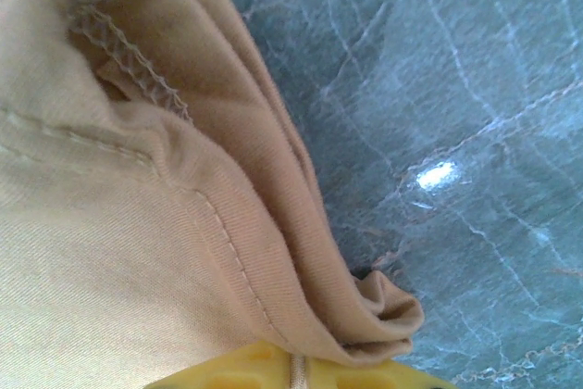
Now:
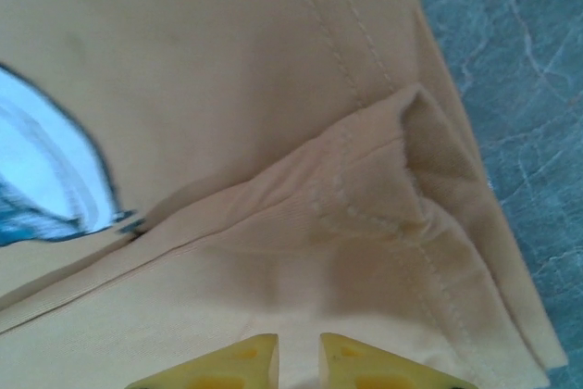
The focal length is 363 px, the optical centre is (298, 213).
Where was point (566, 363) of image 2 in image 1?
[460, 311]
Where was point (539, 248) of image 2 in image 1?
[392, 155]
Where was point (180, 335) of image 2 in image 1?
out of view
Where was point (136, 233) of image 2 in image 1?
out of view
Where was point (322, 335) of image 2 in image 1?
moved
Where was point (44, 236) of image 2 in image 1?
out of view
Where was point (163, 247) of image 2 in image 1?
out of view
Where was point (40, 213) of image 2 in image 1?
out of view
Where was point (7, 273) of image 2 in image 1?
out of view
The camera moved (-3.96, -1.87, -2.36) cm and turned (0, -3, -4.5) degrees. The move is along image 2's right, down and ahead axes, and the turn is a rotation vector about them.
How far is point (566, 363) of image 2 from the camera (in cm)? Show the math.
In image 1: (460, 311)
Lens distortion: small
With the camera's turn undone = (460, 311) rotated by (0, 3, 4.5) degrees = (475, 327)
Parallax in x = 475 - 566 = -91 px
Pixels from centre = 475 - 298 = 177 px
Depth = (focal length * move right - pixels from centre * move ahead) / parallax = (363 * (-3.96) - 177 * (-2.36)) / (-91) = (-1437.48 - (-417.72)) / (-91) = -1019.76 / (-91) = 11.2 cm
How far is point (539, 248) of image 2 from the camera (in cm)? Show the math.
In image 1: (392, 155)
Lens distortion: small
With the camera's turn undone = (392, 155) rotated by (0, 3, 4.5) degrees = (417, 163)
Parallax in x = 417 - 539 = -122 px
Pixels from centre = 417 - 298 = 119 px
Depth = (focal length * move right - pixels from centre * move ahead) / parallax = (363 * (-3.96) - 119 * (-2.36)) / (-122) = (-1437.48 - (-280.84)) / (-122) = -1156.64 / (-122) = 9.5 cm
